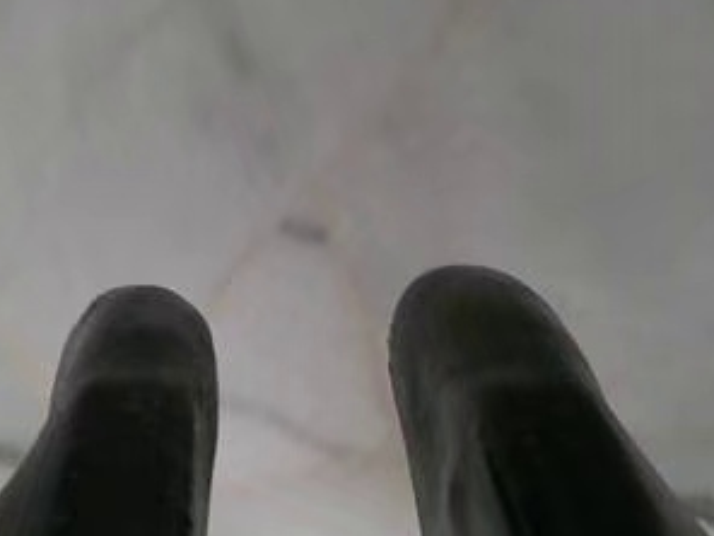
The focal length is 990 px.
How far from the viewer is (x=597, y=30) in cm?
65.6

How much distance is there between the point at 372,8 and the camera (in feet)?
2.157

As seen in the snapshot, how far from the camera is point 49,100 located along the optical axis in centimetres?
65.9

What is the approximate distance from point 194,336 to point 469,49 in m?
0.592

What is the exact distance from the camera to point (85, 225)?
2.148 ft

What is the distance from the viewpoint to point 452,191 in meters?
0.652

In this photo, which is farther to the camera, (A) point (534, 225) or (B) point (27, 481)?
(A) point (534, 225)

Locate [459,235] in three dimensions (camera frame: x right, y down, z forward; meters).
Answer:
(0.065, -0.021, 0.651)

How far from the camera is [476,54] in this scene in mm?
655

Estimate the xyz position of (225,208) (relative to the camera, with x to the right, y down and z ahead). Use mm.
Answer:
(-88, -39, 653)

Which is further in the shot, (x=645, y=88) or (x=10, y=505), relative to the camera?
(x=645, y=88)

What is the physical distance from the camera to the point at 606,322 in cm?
64.8

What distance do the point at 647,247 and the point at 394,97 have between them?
0.187 metres

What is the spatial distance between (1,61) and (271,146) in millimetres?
199

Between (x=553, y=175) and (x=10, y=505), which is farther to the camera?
(x=553, y=175)

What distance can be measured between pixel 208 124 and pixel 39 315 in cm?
17.4

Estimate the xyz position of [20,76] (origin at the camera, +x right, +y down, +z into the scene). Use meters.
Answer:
(-0.232, -0.133, 0.660)

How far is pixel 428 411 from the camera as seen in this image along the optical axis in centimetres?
8.9

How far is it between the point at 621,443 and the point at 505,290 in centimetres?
2.5

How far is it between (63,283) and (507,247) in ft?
0.971

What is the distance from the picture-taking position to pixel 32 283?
0.654m
